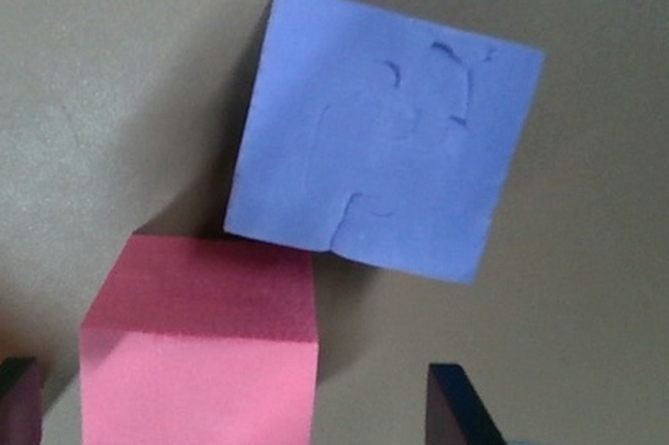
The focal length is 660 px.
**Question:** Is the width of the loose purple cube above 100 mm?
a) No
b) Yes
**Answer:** a)

